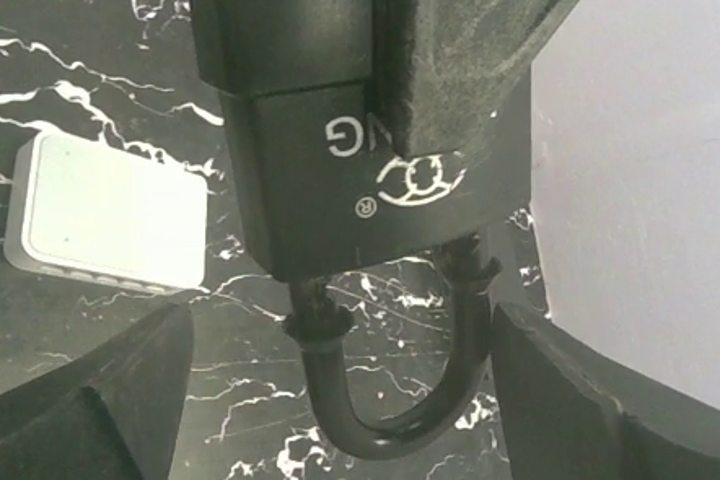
What lateral offset separates the black padlock at (346, 209) from the gripper's fingertips?
=> right by 0.7 centimeters
